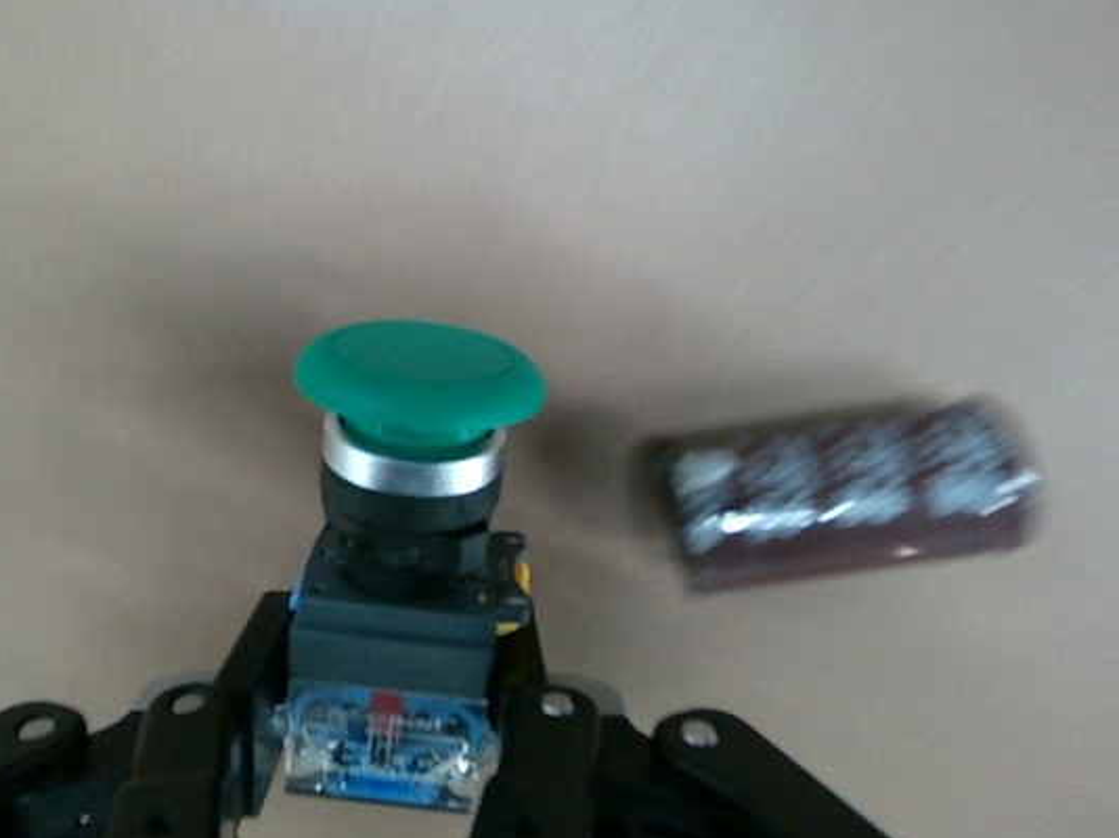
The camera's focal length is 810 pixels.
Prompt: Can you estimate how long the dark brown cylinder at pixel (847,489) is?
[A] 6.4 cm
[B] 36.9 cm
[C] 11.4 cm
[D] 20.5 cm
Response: [A] 6.4 cm

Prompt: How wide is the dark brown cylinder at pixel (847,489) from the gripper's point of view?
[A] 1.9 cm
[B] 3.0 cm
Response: [B] 3.0 cm

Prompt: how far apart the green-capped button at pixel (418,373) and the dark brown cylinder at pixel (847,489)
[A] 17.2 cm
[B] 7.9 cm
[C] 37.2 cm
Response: [B] 7.9 cm

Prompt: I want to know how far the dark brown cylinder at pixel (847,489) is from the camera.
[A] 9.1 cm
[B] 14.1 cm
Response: [B] 14.1 cm

